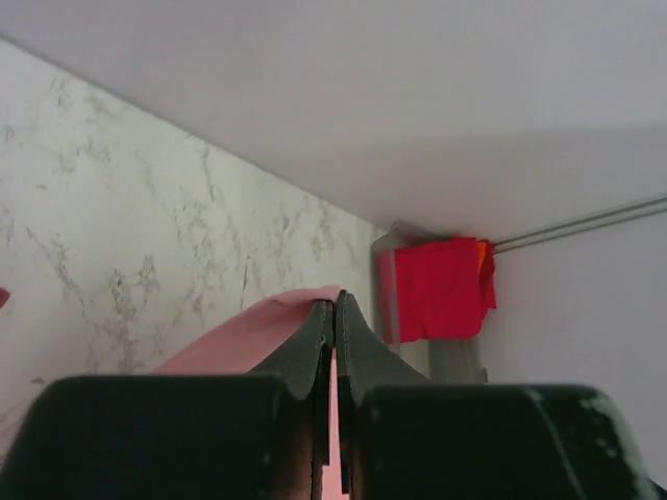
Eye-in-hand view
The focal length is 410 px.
<question>Which is nearest the camera out of the surface at (196, 52) and the surface at (511, 143)? Return JSON.</question>
<answer>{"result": "surface at (196, 52)"}</answer>
<question>Distance to the surface at (488, 179) exceeds distance to the surface at (352, 304) by how much, in m? Return JSON.</question>
<answer>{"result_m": 0.612}</answer>
<question>I wonder if the surface at (207, 179) is further away from the camera than the surface at (412, 99). Return JSON.</question>
<answer>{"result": true}</answer>
<question>Need depth of the surface at (422, 119) from the camera. [m] Return JSON.</question>
<answer>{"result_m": 0.603}</answer>
<question>Give me the direct distance from the surface at (352, 304) to the surface at (422, 119). [m] Return JSON.</question>
<answer>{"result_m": 0.533}</answer>
<question>What's the straight distance from the surface at (412, 99) over to the surface at (207, 179), in m? Return JSON.</question>
<answer>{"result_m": 0.341}</answer>
